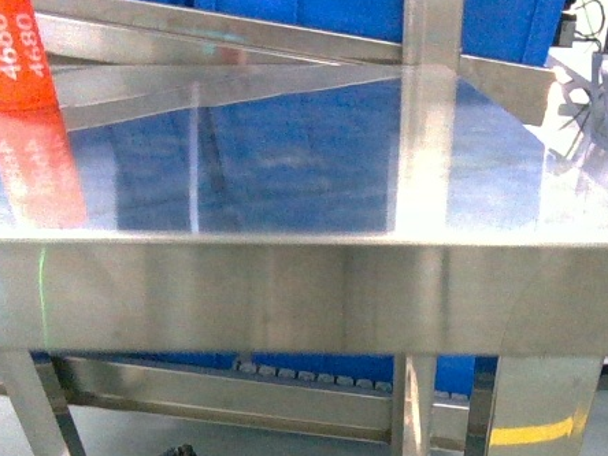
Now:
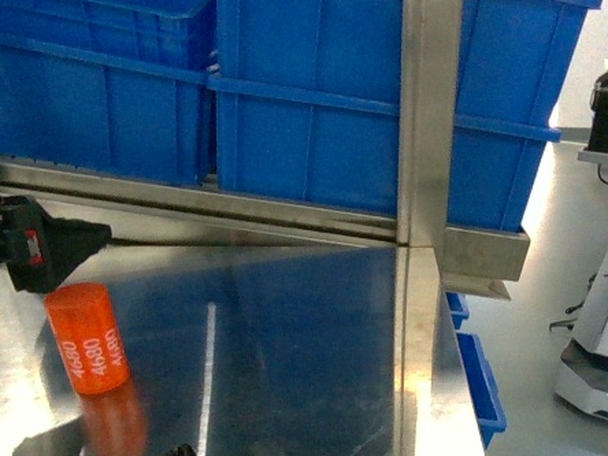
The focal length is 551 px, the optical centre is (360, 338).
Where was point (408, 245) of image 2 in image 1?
[416, 64]
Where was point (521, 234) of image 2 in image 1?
[546, 66]
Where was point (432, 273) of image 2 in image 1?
[444, 76]
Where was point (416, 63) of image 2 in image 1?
out of view
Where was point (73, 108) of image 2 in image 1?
out of view
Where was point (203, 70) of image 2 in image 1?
out of view
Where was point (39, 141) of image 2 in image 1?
out of view
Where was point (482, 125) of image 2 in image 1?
out of view
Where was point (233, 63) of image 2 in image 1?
out of view
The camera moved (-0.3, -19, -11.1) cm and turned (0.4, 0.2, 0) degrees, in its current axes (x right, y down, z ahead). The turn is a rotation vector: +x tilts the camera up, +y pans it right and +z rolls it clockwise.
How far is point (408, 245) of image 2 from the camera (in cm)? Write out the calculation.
Same point in image 1: (416, 64)
Lens distortion: small
Without the rotation = (416, 64) rotated by (-0.4, -0.2, 0) degrees = (414, 69)
Disparity in y = 69 - 245 = -176 px
Pixels from centre = 69 - 338 = -269 px
Depth = (focal length × move down - pixels from centre × move ahead) / disparity = (551 × (-19) - (-269) × (-11.1)) / (-176) = (-10469 - 2985.9) / (-176) = -13454.9 / (-176) = 76.4 cm
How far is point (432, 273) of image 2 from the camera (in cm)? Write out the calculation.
Same point in image 1: (444, 76)
Lens distortion: small
Without the rotation = (444, 76) rotated by (-0.4, -0.2, 0) degrees = (442, 81)
Disparity in y = 81 - 273 = -192 px
Pixels from centre = 81 - 338 = -257 px
Depth = (focal length × move down - pixels from centre × move ahead) / disparity = (551 × (-19) - (-257) × (-11.1)) / (-192) = (-10469 - 2852.7) / (-192) = -13321.7 / (-192) = 69.4 cm
